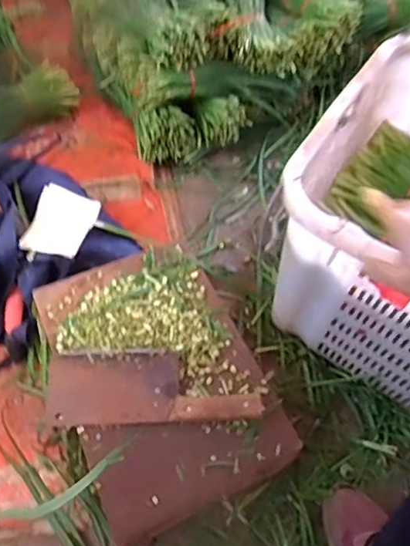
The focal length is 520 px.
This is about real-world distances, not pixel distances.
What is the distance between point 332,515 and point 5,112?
3.323 feet

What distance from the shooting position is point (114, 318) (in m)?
0.773

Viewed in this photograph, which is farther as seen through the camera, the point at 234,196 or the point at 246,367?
the point at 234,196

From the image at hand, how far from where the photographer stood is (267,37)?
101.9cm

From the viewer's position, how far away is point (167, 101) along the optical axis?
3.309 ft

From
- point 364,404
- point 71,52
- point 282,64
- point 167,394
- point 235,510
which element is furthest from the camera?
point 71,52

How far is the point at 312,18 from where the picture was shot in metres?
1.056

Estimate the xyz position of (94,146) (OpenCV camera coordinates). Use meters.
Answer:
(-0.257, -0.295, 1.160)

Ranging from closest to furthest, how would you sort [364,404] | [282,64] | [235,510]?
1. [235,510]
2. [364,404]
3. [282,64]

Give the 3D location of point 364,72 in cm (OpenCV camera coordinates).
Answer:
(23.7, -29.9, 76.0)

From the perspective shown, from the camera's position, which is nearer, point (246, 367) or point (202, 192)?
point (246, 367)

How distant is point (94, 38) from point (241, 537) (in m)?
1.021

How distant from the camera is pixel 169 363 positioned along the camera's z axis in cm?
73.1

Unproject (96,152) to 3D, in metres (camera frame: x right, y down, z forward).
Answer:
(-0.249, -0.278, 1.151)

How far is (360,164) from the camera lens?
891 millimetres

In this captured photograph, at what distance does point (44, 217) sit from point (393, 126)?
640mm

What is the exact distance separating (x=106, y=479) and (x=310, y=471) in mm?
322

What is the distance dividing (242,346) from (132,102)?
60.9 centimetres

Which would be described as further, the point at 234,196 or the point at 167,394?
the point at 234,196

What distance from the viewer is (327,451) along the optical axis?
2.749ft

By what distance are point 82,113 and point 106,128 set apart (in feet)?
0.270

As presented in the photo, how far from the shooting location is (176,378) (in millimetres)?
729

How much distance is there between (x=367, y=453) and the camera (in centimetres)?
84.3
